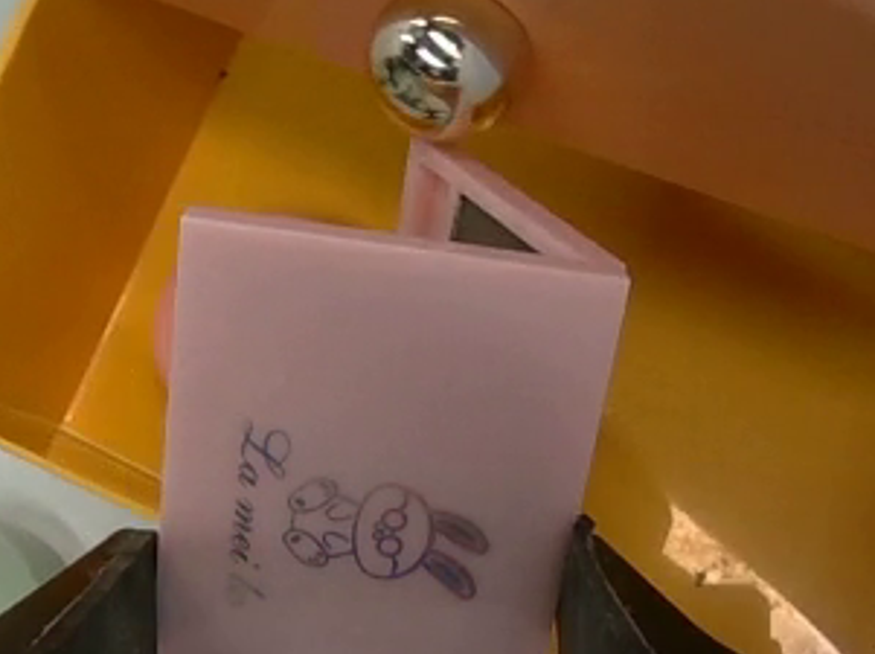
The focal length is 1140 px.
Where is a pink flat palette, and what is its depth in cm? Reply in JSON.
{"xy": [405, 446], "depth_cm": 13.7}
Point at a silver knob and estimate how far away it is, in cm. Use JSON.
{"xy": [434, 53], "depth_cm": 15.7}
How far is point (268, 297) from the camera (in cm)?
13.1
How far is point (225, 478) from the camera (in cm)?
13.8
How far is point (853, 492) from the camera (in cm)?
24.1
